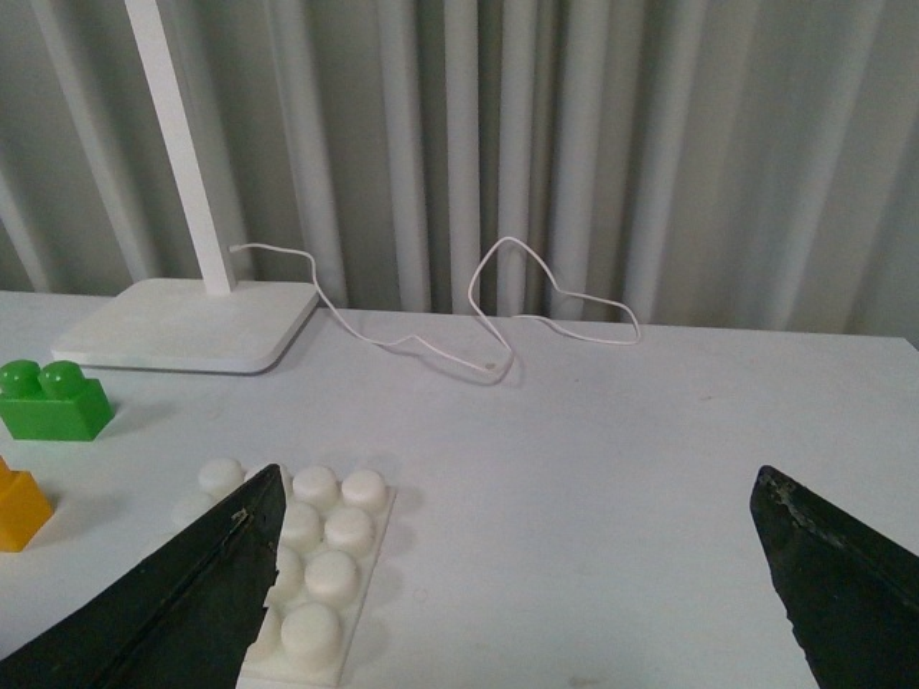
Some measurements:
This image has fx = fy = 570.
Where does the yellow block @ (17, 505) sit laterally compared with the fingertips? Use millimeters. left: 273 mm
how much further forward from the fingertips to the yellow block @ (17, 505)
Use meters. 0.170 m
